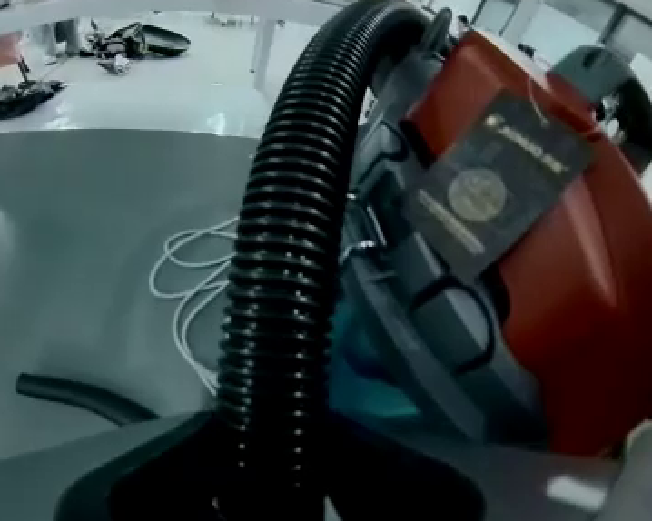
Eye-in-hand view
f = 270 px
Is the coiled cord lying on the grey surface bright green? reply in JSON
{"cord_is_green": false, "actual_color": "white"}
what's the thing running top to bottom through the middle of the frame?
It's a black ribbed flexible hose.
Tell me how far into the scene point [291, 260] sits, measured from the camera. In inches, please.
Roughly 3.4 inches.
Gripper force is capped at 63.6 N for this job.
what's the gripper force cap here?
63.6 N
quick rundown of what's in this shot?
A red and dark grey machine with a hanging tag sits on a grey surface, with a black corrugated hose in front, a loose white cord nearby and a bright room with some clutter behind.
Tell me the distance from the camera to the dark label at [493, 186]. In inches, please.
Roughly 4.5 inches.
